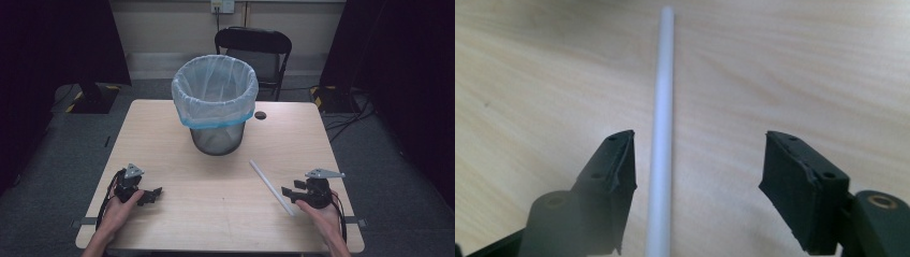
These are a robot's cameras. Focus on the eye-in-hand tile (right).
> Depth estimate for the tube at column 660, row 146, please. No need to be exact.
16 cm
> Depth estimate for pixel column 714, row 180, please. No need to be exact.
15 cm
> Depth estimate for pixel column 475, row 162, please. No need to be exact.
19 cm
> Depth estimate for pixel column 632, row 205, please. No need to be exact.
15 cm
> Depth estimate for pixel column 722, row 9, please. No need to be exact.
23 cm
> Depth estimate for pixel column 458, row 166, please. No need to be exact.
19 cm
